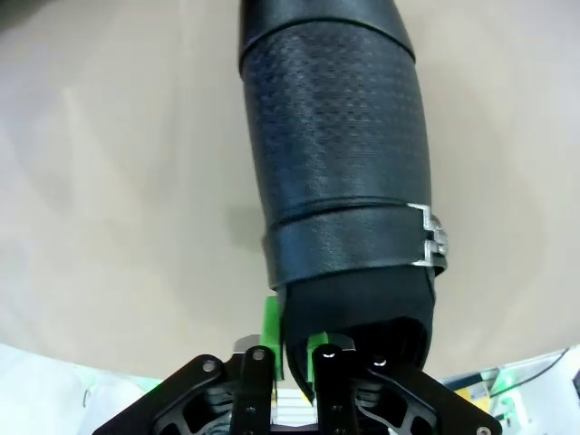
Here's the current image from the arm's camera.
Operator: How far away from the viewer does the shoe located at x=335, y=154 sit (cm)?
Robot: 12 cm or so.
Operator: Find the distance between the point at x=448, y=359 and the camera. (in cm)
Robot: 26 cm from the camera.
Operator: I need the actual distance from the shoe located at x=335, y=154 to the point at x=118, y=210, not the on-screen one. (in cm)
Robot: Roughly 17 cm.
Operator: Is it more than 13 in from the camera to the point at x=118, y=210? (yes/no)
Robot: No
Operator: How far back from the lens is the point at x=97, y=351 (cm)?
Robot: The camera is 30 cm from the point at x=97, y=351.
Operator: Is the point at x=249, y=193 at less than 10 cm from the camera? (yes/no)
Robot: No
